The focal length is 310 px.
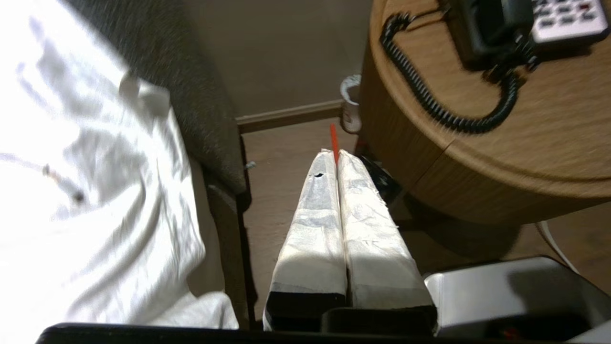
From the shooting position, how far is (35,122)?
27.2 centimetres

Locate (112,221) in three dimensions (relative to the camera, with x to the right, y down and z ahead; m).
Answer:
(-0.188, 0.044, 0.297)

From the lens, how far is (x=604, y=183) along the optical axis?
11.63 inches

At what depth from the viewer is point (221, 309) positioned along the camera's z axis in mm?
352

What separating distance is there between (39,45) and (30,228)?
0.532 feet

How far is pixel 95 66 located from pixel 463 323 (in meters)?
0.678

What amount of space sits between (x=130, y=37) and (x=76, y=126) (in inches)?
4.28

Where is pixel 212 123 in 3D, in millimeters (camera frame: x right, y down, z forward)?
(-177, -103, 587)

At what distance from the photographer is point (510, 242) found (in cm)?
84.8

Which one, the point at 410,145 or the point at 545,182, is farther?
the point at 410,145

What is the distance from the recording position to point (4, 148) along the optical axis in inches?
10.28

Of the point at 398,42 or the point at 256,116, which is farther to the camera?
the point at 256,116

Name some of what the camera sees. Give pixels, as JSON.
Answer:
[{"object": "cord", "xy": [429, 102]}]

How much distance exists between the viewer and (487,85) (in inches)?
13.45

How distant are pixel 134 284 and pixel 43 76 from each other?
0.209 meters

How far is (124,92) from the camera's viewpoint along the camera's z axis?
0.297 meters

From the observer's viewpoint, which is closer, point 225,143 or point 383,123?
point 383,123

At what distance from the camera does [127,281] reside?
29.0 cm
